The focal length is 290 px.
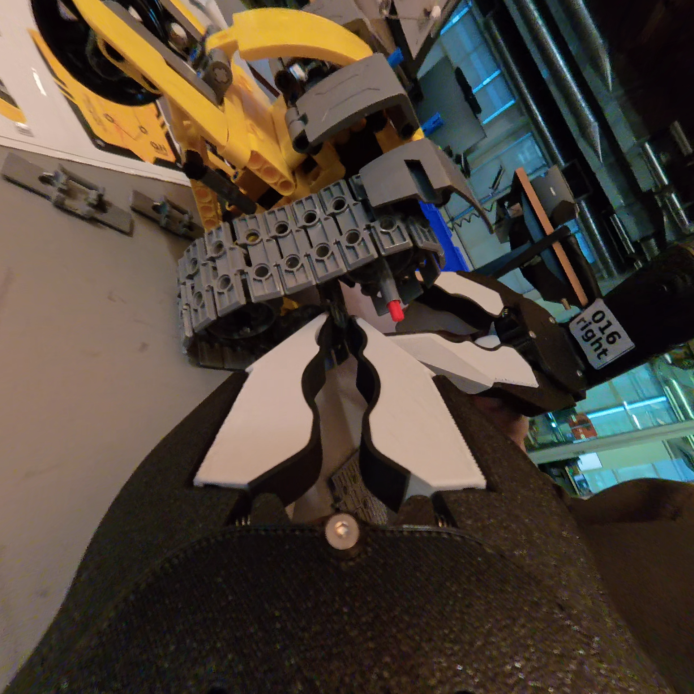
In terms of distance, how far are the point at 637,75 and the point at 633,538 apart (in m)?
5.236

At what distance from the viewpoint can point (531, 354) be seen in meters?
0.184

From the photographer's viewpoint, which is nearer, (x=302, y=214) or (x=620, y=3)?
(x=302, y=214)

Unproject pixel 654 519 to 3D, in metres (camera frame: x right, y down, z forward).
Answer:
(0.263, 0.147, 0.249)

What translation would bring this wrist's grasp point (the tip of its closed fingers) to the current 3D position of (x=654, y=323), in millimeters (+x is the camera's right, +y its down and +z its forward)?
(171, 1, 9)

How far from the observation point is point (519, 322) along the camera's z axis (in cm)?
19.6

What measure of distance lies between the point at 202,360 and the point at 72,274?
54mm

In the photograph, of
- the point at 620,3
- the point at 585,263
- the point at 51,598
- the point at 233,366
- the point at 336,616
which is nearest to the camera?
the point at 336,616

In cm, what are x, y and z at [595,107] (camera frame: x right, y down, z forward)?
(312.6, -301.2, 365.7)

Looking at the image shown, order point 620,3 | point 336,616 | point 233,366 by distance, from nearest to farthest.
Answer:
point 336,616 → point 233,366 → point 620,3

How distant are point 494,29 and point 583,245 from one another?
376.8 centimetres

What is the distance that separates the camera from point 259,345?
0.152 metres

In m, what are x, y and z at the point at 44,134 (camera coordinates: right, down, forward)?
(-0.122, -0.086, 0.118)

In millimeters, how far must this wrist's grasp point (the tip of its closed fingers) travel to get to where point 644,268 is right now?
173

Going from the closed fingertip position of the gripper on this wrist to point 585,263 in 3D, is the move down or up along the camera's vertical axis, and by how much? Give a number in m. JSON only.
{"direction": "up", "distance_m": 0.380}

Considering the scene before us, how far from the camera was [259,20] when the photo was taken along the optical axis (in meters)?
0.089

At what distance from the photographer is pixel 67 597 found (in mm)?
48

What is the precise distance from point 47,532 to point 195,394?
58 mm

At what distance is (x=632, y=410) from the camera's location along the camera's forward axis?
4.446 m

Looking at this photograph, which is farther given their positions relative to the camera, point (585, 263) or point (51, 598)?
point (585, 263)

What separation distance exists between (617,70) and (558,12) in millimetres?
1055

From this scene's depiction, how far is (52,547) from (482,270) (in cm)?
183.4

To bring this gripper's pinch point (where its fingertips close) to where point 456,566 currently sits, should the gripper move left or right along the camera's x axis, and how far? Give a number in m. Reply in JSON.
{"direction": "right", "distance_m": 0.018}

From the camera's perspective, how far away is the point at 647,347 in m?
0.167

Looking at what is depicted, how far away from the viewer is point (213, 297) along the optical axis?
0.115 meters

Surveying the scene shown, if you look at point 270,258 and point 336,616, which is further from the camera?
point 270,258

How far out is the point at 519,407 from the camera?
6.58 inches
